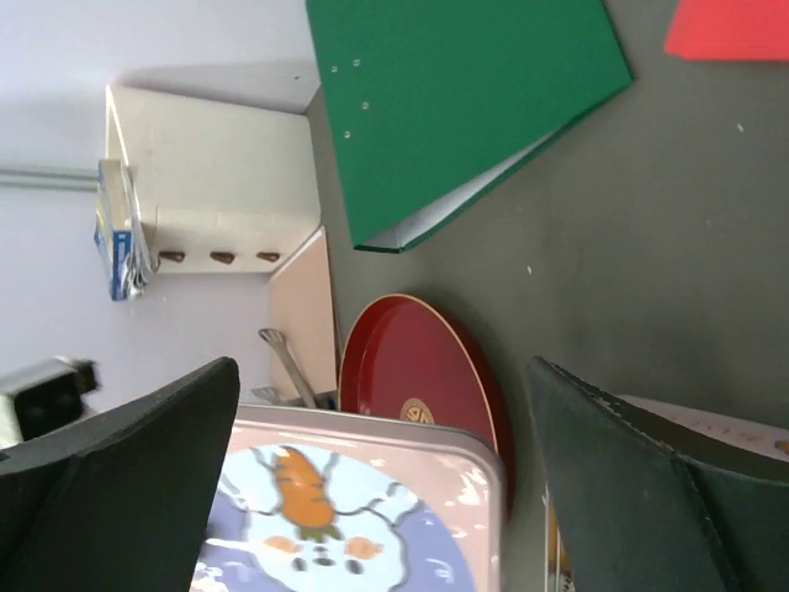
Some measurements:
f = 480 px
1. If depth keying removed only the more distant of the gold emblem at <414, 410> and the lid at <340, 502>, would the lid at <340, 502> disappear from the picture?
No.
2. Suppose we store range-from-camera for the gold emblem at <414, 410> and the lid at <340, 502>. Which gets the minimum of the two ranges, the gold emblem at <414, 410> or the lid at <340, 502>?
The lid.
